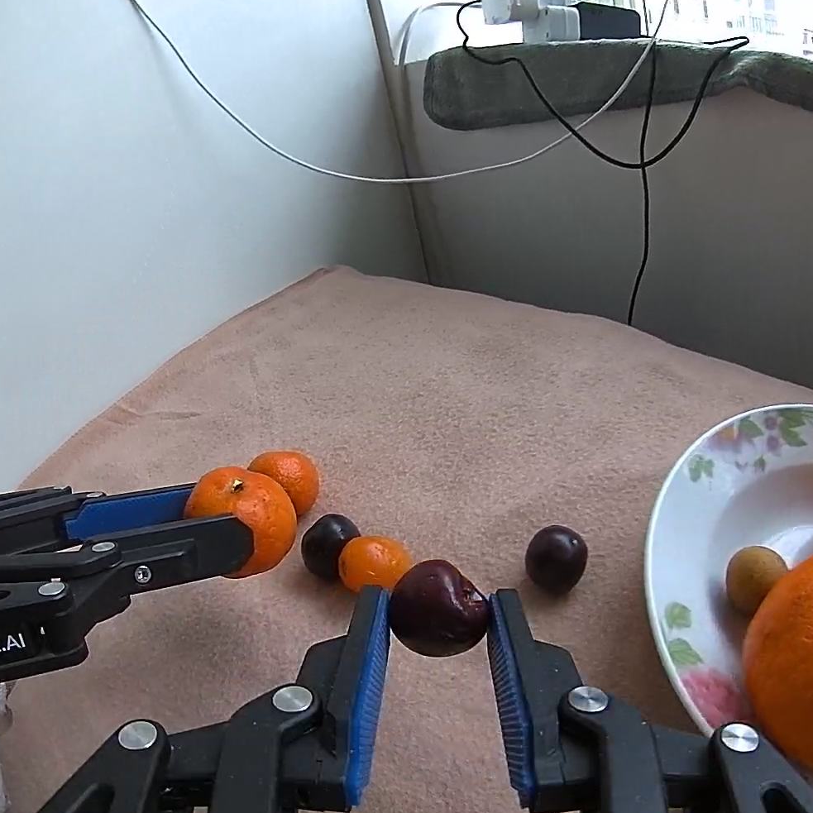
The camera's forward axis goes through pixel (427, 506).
[request] Give the dark plum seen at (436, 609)'s coordinates in the camera frame, in millimetres, with axes x right, y down, z forward.
[reply] (1, 31, 111)
